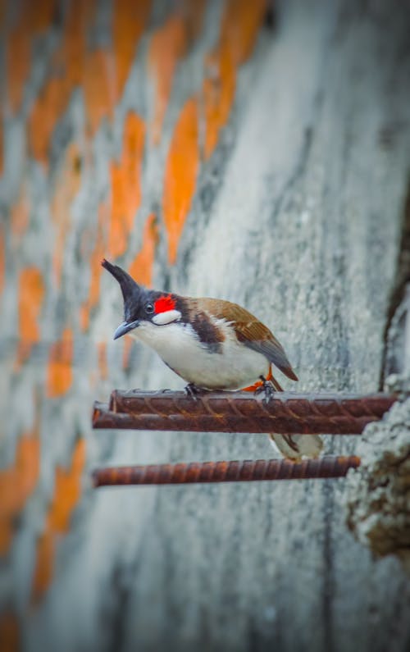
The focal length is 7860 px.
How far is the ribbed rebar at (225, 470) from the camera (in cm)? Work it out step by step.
Edges: (92, 477), (358, 467)
True size ≈ 19.4 cm
Size in pixels = √((358 - 92)² + (477 - 467)²) = 266 px
Depth = focal length × true size / size in pixels = 7860 × 19.4 / 266 = 573.2 cm
